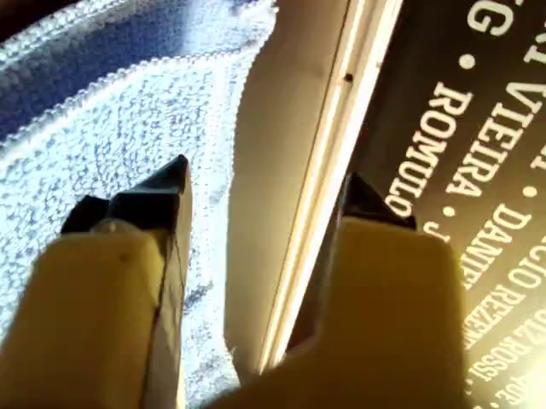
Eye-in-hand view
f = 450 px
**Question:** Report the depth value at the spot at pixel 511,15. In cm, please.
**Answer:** Approximately 27.7 cm.

